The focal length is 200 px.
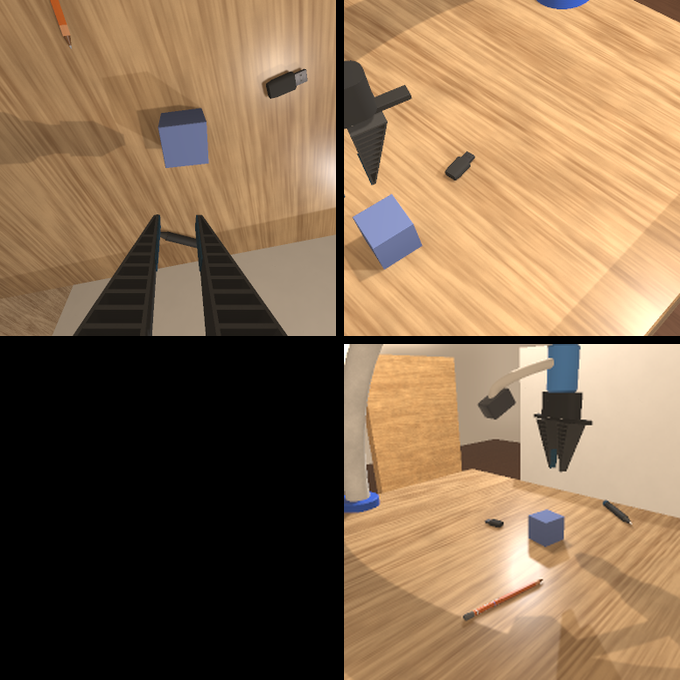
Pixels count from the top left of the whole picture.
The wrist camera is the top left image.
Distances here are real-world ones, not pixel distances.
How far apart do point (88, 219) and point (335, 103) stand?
360 millimetres

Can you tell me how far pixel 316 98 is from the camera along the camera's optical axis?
0.21m

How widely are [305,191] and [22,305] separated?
6.390 ft

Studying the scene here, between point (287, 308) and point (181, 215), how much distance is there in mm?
406

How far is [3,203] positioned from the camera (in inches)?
12.32

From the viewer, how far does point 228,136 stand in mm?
241

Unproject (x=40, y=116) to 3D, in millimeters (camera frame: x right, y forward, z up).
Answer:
(-144, 238, 59)

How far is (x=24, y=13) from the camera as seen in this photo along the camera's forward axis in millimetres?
188

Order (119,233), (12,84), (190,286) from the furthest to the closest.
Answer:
(190,286) → (119,233) → (12,84)

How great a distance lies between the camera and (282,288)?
51.1cm

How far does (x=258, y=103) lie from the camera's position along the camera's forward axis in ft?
0.72

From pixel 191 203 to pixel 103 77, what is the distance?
0.20 m

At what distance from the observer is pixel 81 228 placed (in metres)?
0.34

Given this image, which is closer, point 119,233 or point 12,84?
point 12,84

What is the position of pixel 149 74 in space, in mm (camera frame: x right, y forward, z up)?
(-19, 210, 95)

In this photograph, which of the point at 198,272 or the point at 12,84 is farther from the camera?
the point at 198,272

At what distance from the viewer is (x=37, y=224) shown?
335mm

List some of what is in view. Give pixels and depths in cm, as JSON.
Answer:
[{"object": "USB stick", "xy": [285, 83], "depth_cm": 19.8}, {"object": "cube", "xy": [184, 137], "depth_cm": 19.6}, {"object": "marker", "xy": [179, 239], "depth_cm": 32.5}]
